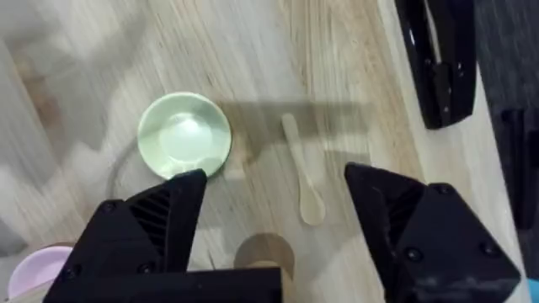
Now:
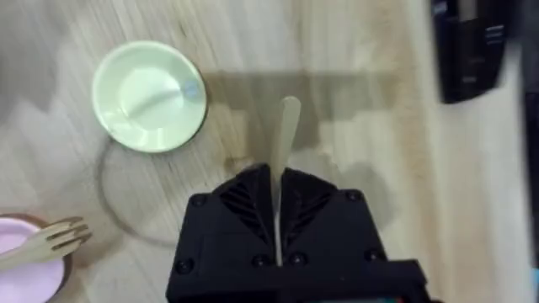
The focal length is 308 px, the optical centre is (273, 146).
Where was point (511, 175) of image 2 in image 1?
[495, 188]
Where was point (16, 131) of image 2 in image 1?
[71, 169]
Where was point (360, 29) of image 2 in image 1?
[354, 73]
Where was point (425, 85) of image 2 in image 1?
[411, 115]
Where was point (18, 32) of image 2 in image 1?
[78, 89]
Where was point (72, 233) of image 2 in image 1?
hidden
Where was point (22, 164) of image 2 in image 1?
[75, 197]
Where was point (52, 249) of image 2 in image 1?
hidden
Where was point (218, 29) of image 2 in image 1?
[238, 79]
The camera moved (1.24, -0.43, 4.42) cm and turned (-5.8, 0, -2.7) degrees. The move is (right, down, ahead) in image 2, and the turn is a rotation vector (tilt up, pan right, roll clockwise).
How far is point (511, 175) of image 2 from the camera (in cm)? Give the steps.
In image 1: (495, 188)
Lens distortion: small
Corrected for the turn = (495, 188) rotated by (5.8, 0, 2.7) degrees = (491, 167)
Shift in x = 491 − 511 = -20 px
Pixels from centre = 491 − 273 = 218 px
Depth = (focal length × move right − pixels from centre × move ahead) ÷ shift = (308 × 1.24 − 218 × 4.42) ÷ (-20) = (381.92 − 963.56) ÷ (-20) = -581.64 ÷ (-20) = 29.1 cm
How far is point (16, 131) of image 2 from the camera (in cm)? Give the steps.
In image 1: (71, 169)
Lens distortion: small
Corrected for the turn = (71, 169) rotated by (5.8, 0, 2.7) degrees = (71, 128)
Shift in x = 71 − 16 = 55 px
Pixels from centre = 71 − 273 = -202 px
Depth = (focal length × move right − pixels from centre × move ahead) ÷ shift = (308 × 1.24 − (-202) × 4.42) ÷ 55 = (381.92 − (-892.84)) ÷ 55 = 1274.76 ÷ 55 = 23.2 cm
